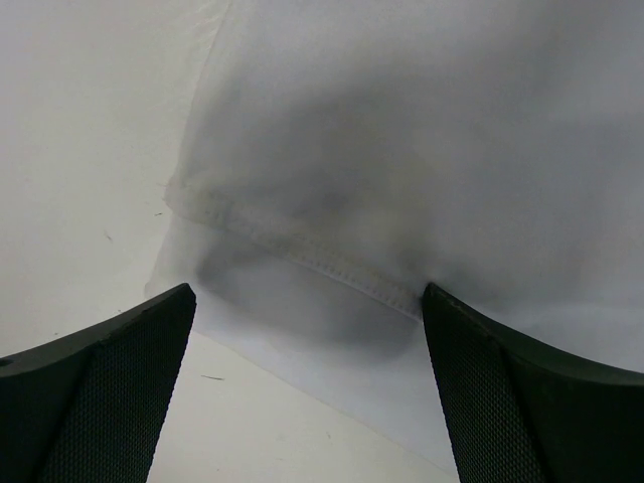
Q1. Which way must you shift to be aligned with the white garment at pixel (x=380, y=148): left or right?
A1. That's right.

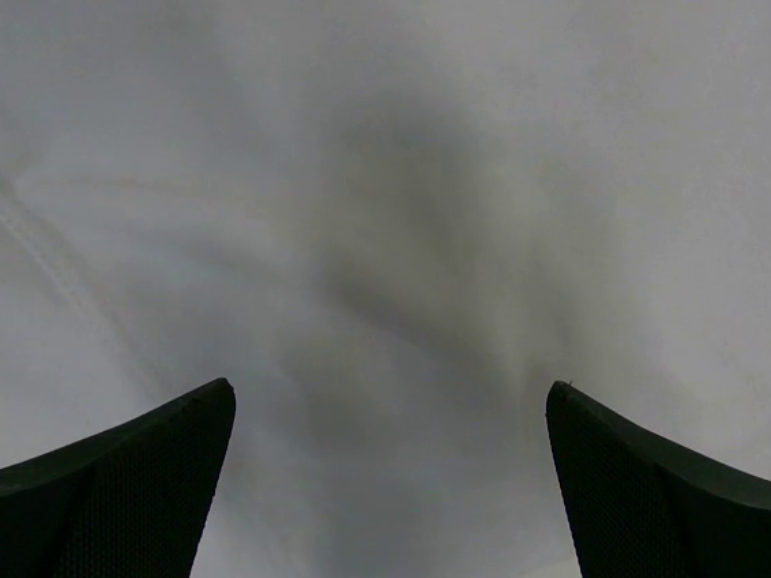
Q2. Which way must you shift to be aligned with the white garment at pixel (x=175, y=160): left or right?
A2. That's left.

